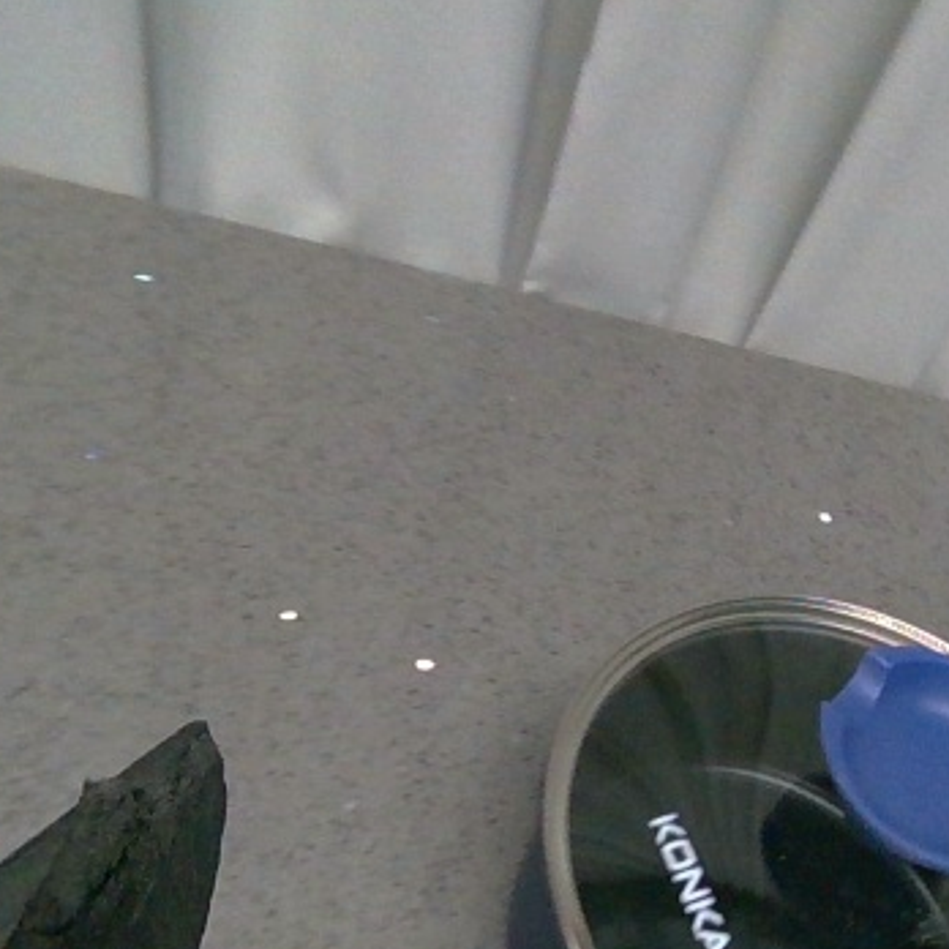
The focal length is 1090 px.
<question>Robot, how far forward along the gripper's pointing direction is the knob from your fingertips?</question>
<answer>0.123 m</answer>
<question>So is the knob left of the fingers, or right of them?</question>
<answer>Right</answer>
